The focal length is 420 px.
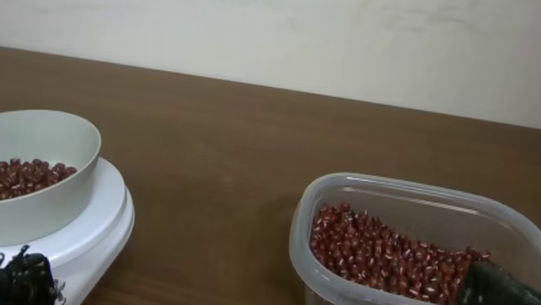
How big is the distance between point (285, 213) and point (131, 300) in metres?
0.153

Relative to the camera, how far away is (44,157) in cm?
34.3

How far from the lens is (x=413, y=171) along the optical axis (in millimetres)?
472

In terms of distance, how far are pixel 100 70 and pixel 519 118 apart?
62.2 centimetres

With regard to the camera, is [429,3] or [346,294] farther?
[429,3]

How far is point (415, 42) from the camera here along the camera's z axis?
0.567 metres

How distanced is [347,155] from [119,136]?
264mm

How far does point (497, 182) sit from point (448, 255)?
20.6 centimetres

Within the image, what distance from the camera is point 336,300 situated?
0.755ft

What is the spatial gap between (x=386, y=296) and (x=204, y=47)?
1.606 ft

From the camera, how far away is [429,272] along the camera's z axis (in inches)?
11.44

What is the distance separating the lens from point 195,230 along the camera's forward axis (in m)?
0.361

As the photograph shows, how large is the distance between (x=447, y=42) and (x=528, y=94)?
137 millimetres

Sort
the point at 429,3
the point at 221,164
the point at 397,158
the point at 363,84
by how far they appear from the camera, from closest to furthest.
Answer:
the point at 221,164 → the point at 397,158 → the point at 429,3 → the point at 363,84

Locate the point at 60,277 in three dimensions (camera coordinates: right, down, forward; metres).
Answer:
(-0.137, 0.081, 0.275)

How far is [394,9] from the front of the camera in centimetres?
55.0

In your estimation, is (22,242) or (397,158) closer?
(22,242)

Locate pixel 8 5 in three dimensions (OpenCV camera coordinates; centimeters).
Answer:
(-42.3, -23.6, 64.8)

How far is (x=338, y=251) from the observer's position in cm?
27.9

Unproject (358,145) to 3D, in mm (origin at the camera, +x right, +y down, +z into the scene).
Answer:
(106, -9, 511)

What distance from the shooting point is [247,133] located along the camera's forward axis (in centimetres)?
51.1

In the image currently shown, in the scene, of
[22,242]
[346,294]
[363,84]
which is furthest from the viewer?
[363,84]
